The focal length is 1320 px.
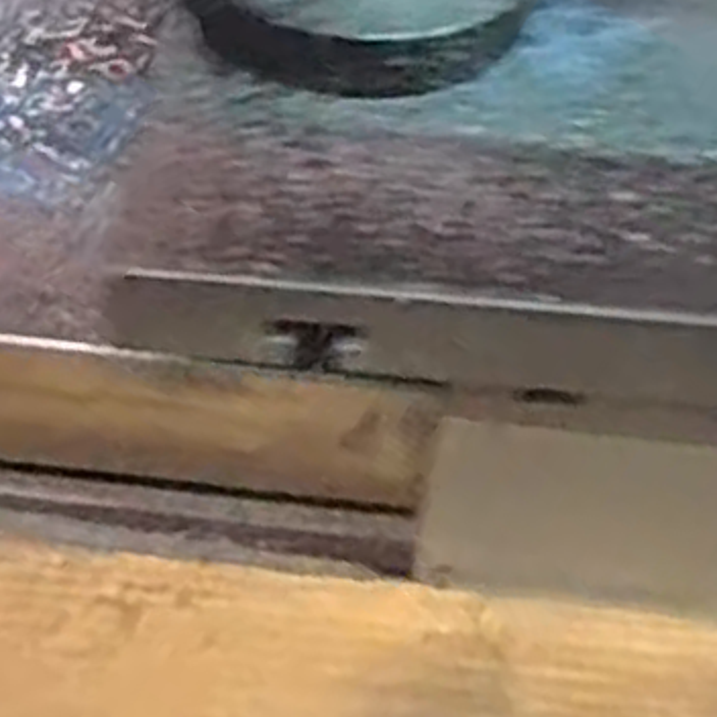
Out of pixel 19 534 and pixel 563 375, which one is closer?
pixel 563 375

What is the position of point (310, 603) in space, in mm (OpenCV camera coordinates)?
(-17, 85, 474)

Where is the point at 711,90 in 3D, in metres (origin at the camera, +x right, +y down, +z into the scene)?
(0.116, -0.088, 0.435)

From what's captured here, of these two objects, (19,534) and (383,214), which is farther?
(19,534)

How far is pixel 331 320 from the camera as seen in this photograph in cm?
37.7

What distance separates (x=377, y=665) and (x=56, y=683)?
0.11 m

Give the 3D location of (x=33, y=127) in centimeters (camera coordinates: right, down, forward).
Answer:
(-12.5, -8.9, 49.7)

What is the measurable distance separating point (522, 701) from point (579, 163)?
0.18 metres

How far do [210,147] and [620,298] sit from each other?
0.13m

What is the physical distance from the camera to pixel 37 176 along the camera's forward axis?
1.586 feet

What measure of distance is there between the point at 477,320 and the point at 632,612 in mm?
160

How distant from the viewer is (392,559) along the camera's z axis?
0.50 metres

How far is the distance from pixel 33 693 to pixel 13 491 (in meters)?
0.08

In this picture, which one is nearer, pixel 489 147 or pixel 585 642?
pixel 489 147

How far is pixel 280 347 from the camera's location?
1.283 feet

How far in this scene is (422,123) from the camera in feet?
1.37

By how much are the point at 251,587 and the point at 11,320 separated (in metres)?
0.13

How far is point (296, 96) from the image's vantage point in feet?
1.39

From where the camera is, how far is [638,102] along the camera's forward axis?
0.43 meters

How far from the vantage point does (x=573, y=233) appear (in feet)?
1.26

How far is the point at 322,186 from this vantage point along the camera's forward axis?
394 millimetres
